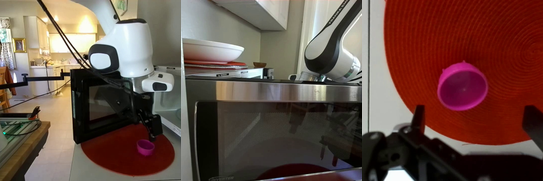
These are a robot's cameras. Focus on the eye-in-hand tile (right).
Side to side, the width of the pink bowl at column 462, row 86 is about 5.9 cm.
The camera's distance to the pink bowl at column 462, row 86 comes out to 23.5 cm.
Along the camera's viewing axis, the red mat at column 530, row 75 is 25.3 cm out.
